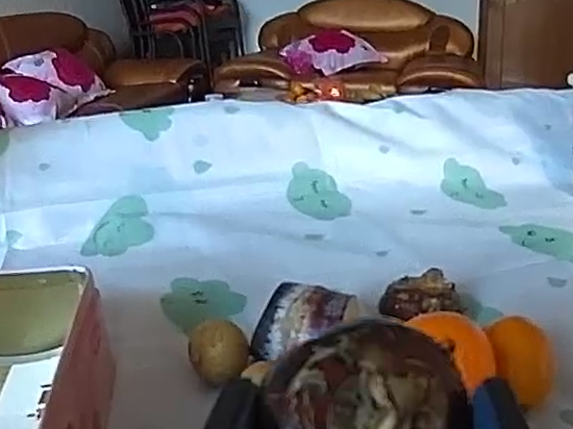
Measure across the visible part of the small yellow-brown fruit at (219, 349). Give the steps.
Real span ≈ 2.6 cm
Edges: (191, 366), (245, 334)
Span in pixels = sqrt((245 - 191)^2 + (366 - 334)^2) = 63 px
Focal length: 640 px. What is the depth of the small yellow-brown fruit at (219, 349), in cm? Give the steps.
Depth = focal length * real span / span in pixels = 640 * 2.6 / 63 = 26.4 cm
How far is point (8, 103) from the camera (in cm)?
232.0
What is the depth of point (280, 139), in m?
0.487
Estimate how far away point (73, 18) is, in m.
3.343
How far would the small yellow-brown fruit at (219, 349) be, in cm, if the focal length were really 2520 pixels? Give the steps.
Depth = focal length * real span / span in pixels = 2520 * 2.6 / 63 = 104.0 cm
